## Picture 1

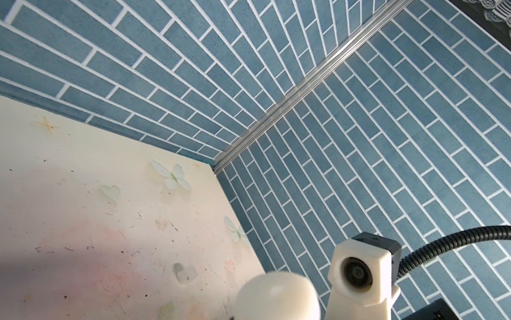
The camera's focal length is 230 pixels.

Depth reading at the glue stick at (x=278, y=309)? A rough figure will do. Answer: Roughly 6 centimeters.
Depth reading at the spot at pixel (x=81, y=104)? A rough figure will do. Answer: That's 49 centimeters.
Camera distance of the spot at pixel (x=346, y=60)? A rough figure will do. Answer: Maybe 75 centimeters.
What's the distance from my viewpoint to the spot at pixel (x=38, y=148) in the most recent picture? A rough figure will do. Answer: Roughly 38 centimeters.
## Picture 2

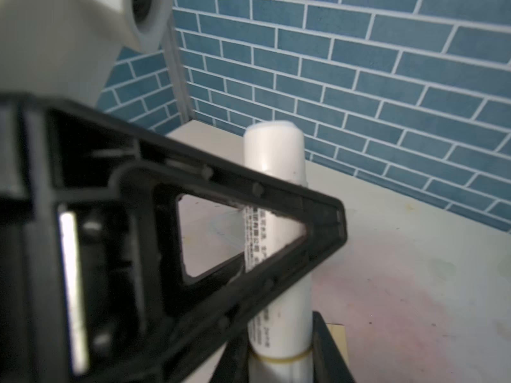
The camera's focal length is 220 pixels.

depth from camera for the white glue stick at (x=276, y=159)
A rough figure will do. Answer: It's roughly 8 centimeters from the lens.
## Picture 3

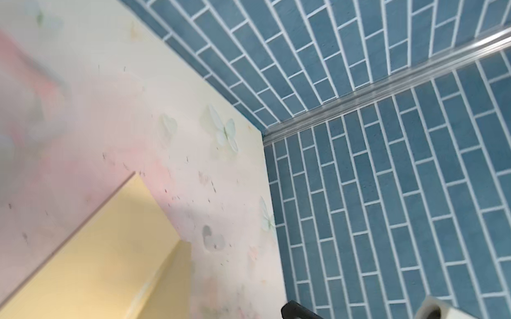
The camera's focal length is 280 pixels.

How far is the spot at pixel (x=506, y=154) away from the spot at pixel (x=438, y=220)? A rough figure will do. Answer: It comes to 17 centimeters.
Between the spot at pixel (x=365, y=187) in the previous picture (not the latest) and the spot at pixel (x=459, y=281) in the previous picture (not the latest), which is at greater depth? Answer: The spot at pixel (x=365, y=187) in the previous picture (not the latest) is further.
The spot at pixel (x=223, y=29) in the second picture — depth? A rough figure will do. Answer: Estimated at 53 centimeters.
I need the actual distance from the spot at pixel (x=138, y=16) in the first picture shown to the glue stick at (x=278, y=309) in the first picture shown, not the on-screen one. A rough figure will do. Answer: It's about 49 centimeters.
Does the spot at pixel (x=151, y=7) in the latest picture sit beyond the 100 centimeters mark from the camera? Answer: No
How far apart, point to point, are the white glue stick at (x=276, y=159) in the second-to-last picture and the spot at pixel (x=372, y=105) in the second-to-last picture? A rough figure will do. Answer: Straight line: 46 centimeters.
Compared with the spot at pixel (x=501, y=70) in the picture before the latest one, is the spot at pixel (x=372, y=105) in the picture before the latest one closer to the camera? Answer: No
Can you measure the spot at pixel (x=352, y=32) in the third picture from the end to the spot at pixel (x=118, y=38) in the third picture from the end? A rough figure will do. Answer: Roughly 62 centimeters in a straight line.
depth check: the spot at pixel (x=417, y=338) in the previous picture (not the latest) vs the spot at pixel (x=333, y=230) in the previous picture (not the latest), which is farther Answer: the spot at pixel (x=417, y=338) in the previous picture (not the latest)
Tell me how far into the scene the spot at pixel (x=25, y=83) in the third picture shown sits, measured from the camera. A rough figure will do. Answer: 26 centimeters, roughly.
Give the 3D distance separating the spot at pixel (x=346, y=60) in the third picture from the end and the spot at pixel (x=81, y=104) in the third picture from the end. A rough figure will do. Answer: It's about 70 centimeters.
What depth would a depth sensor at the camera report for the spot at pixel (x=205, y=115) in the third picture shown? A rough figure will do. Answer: 56 centimeters from the camera.
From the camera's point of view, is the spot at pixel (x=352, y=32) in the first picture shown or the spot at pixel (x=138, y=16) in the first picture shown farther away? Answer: The spot at pixel (x=352, y=32) in the first picture shown is further away.
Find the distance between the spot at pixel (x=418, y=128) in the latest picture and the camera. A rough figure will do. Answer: It's 71 centimeters away.
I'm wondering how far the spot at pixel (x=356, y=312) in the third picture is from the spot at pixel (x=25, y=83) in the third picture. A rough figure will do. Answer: Around 73 centimeters, point to point.
